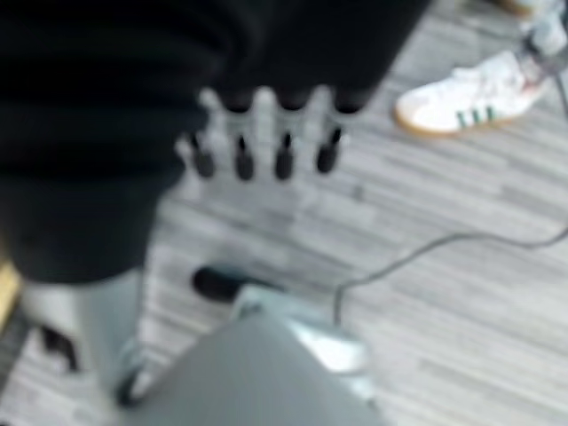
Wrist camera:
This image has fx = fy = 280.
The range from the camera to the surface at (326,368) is twenty-one centimetres.
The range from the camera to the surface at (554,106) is fifty-nine centimetres.
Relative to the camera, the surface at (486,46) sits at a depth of sixty-two centimetres.
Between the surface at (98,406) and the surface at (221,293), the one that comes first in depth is the surface at (98,406).
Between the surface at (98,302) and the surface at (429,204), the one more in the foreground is the surface at (98,302).
